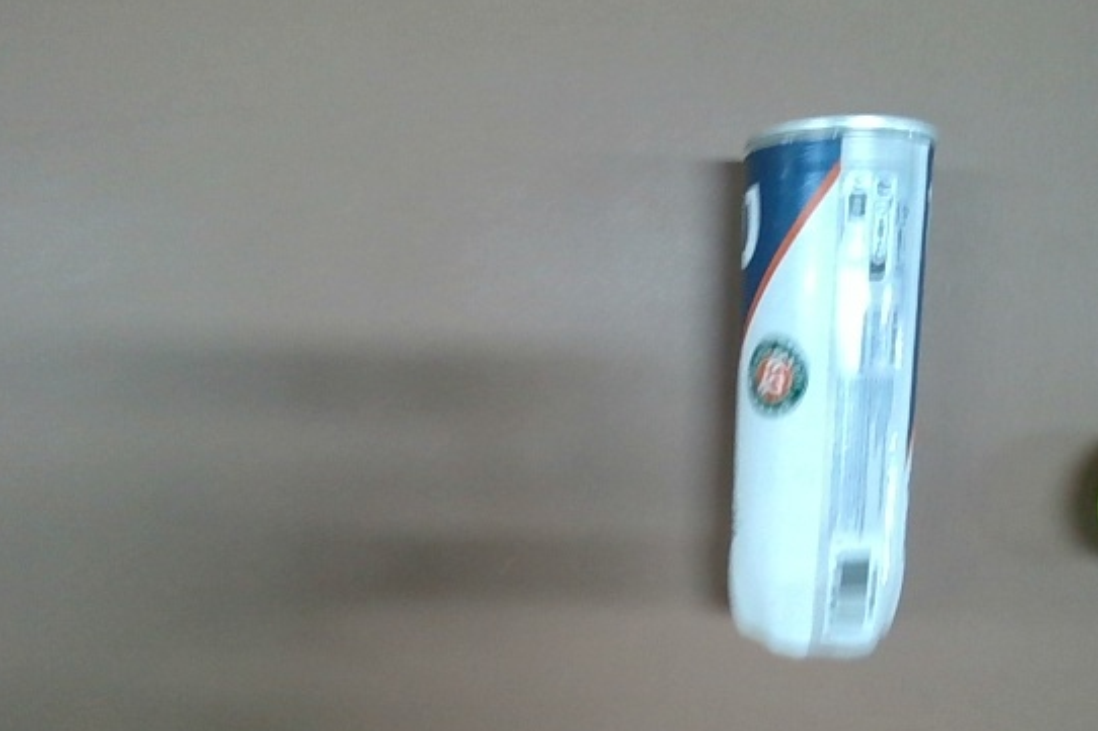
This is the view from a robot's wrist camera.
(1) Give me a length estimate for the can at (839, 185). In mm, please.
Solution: approximately 210 millimetres
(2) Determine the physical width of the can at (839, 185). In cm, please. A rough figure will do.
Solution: approximately 7 centimetres
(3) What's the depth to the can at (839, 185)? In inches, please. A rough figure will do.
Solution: approximately 11 inches
